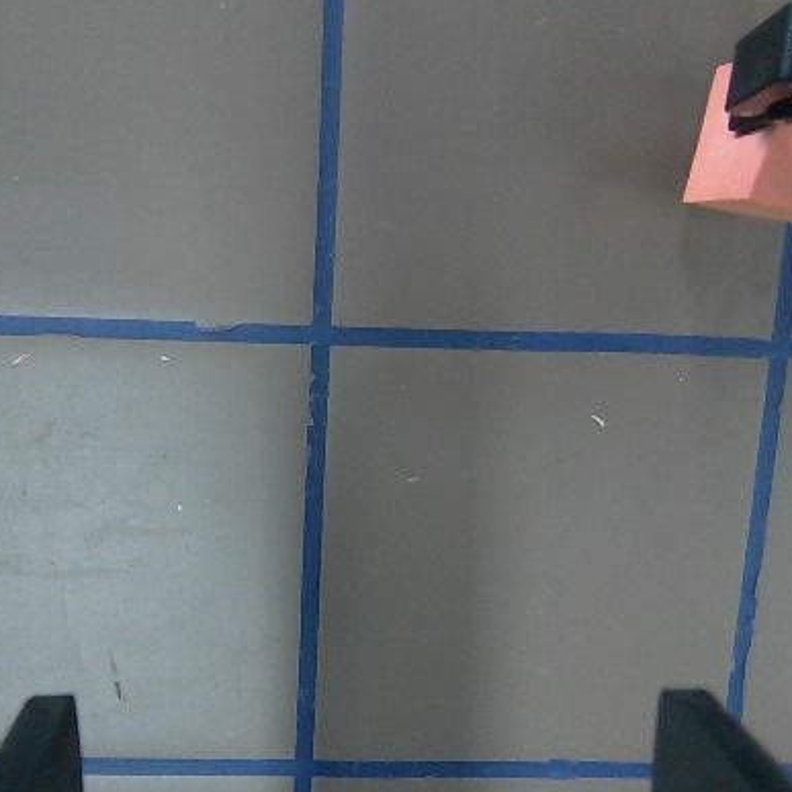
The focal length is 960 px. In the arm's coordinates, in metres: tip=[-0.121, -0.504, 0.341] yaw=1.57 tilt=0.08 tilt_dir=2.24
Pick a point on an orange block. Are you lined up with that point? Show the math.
Orange block: pixel (786, 166)
Going straight down, the gripper lands at: (296, 451)
Error right in the image ≈ 0.214 m
Error up in the image ≈ 0.127 m
Image right, in the arm's axes = (cos(yaw), sin(yaw)) = (cos(1.57), sin(1.57)) = (0.001, 1.000)
Image up, in the arm's axes = (-sin(yaw), cos(yaw)) = (-1.000, 0.001)
Move = error right × image right + error up × image up = 0.214 × (0.001, 1.000) + 0.127 × (-1.000, 0.001) = (-0.127, 0.214) m
Goal = tip + move = (-0.121, -0.504) + (-0.127, 0.214) = (-0.248, -0.290) m
Length of the move = √((-0.127)² + 0.214²) = 0.249 m
Lined up (within 0.02 m)? 0.249 ≥ 0.02, so no
